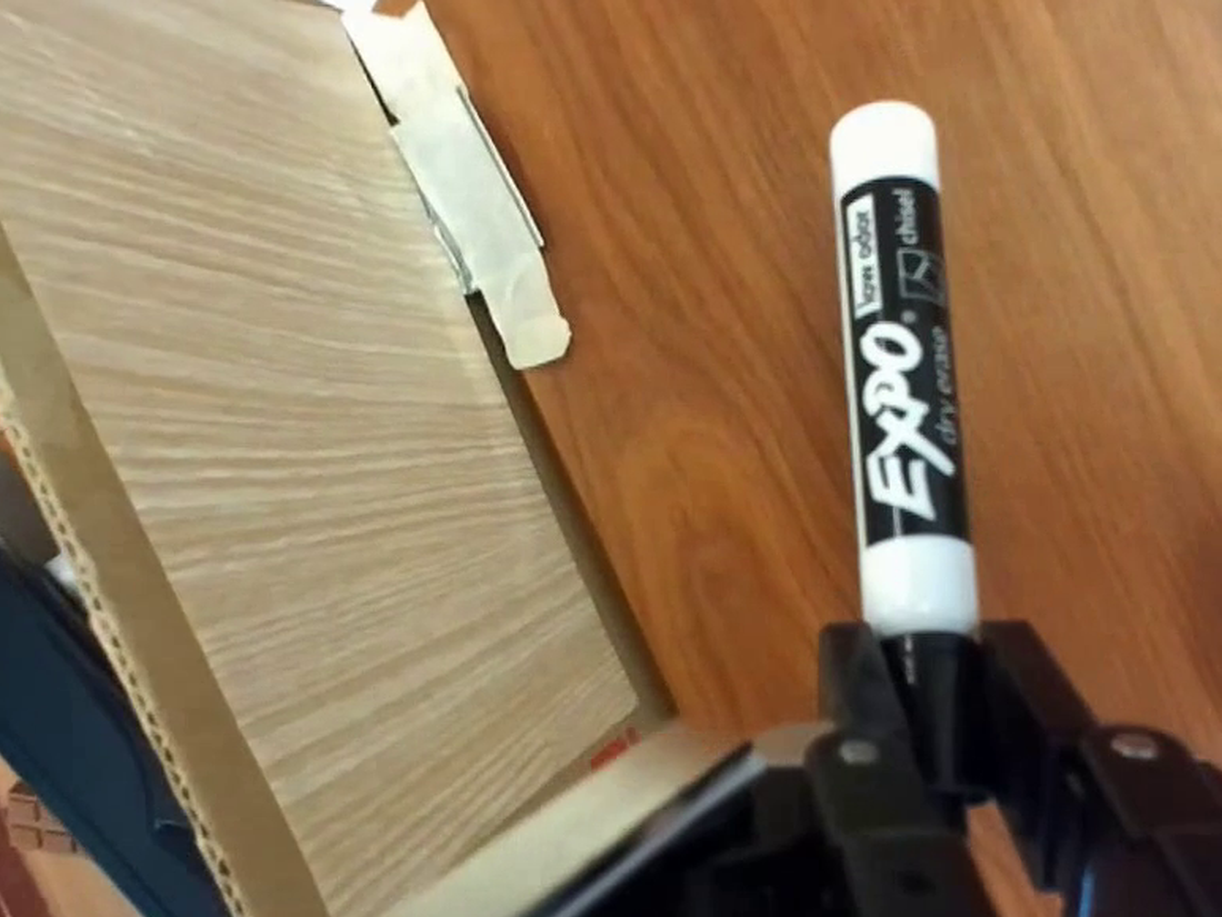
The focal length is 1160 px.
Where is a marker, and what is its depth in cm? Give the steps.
Location: (914, 547)
Edge pixels: (847, 373), (952, 365)
Apparent span = sqrt((952 - 847)^2 + (373 - 365)^2) = 105 px
Physical span ≈ 1.7 cm
Depth = focal length * physical span / apparent span = 1160 * 1.7 / 105 = 18.8 cm
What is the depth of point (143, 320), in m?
0.214
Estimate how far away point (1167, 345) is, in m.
0.286
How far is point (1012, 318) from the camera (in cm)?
29.6
